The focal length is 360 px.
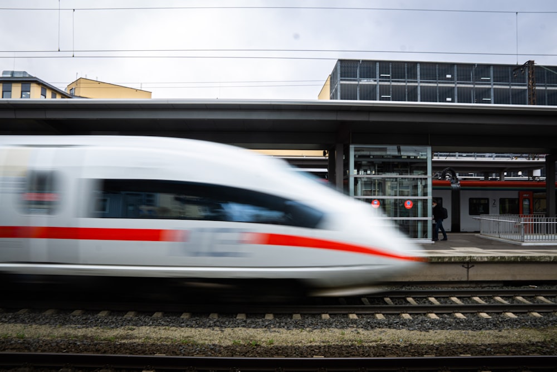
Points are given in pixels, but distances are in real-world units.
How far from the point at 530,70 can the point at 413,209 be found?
60.6 ft

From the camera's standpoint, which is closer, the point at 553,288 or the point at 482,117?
the point at 553,288

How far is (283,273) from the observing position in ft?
14.3

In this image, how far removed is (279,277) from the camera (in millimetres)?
4367

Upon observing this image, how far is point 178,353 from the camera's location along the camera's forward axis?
4.66m

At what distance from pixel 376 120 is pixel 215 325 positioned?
26.2 ft

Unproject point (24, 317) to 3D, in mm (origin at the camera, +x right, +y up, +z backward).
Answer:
(-4177, -2155, -5926)

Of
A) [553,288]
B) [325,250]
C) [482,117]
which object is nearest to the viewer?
[325,250]

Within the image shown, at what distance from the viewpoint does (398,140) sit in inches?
518

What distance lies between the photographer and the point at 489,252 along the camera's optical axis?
9438 millimetres

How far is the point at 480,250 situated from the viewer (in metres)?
10.2

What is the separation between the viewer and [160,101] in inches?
412

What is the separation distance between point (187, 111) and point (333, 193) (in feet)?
24.5

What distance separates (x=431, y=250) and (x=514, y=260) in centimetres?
212

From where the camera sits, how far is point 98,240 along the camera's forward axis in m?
4.53

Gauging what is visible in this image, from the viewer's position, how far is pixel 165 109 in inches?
432

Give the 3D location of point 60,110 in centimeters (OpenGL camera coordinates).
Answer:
(-655, 228, -1082)

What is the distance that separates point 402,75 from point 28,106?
110 ft

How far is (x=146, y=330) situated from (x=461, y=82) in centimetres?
3958

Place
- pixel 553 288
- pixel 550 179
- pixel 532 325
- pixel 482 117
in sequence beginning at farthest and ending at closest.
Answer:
pixel 550 179, pixel 482 117, pixel 553 288, pixel 532 325

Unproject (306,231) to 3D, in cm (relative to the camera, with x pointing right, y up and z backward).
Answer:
(34, -55, -439)

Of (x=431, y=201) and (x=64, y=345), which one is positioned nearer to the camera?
(x=64, y=345)
